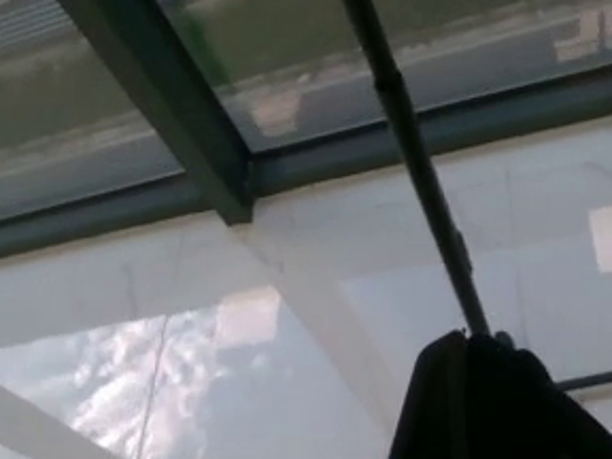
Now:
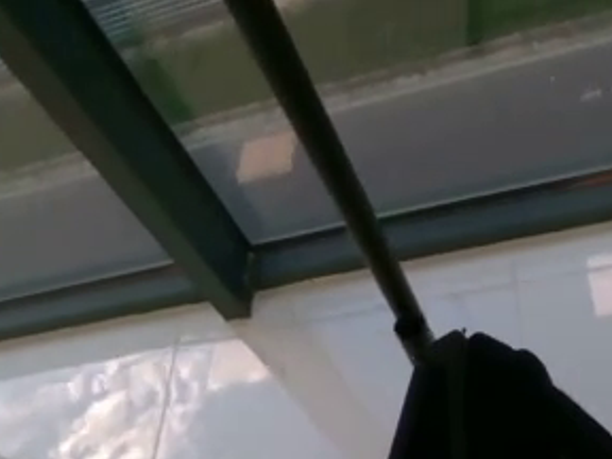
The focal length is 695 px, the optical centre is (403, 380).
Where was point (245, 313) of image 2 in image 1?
[247, 219]
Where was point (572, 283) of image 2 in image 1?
[562, 177]
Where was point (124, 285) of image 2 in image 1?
[128, 197]
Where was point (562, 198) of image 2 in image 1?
[552, 97]
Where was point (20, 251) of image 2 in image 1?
[27, 163]
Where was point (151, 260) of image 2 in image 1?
[160, 171]
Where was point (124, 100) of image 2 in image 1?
out of view
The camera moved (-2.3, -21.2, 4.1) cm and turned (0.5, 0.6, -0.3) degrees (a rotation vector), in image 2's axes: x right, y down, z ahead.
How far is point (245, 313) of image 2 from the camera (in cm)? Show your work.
In image 1: (247, 219)
Lens distortion: small
Without the rotation = (247, 219) rotated by (-0.5, -0.6, 0.3) degrees = (240, 224)
Disparity in y = 224 - 313 = -89 px
Pixels from centre = 224 - 380 = -156 px
Depth = (focal length · move down - pixels from centre · move ahead) / disparity = (695 · (-21.2) - (-156) · 4.1) / (-89) = (-14734 - (-639.6)) / (-89) = -14094.4 / (-89) = 158.4 cm
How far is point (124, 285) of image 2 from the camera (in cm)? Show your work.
In image 1: (128, 197)
Lens distortion: small
Without the rotation = (128, 197) rotated by (-0.5, -0.6, 0.3) degrees = (121, 201)
Disparity in y = 201 - 285 = -84 px
Pixels from centre = 201 - 380 = -179 px
Depth = (focal length · move down - pixels from centre · move ahead) / disparity = (695 · (-21.2) - (-179) · 4.1) / (-84) = (-14734 - (-733.9)) / (-84) = -14000.1 / (-84) = 166.7 cm
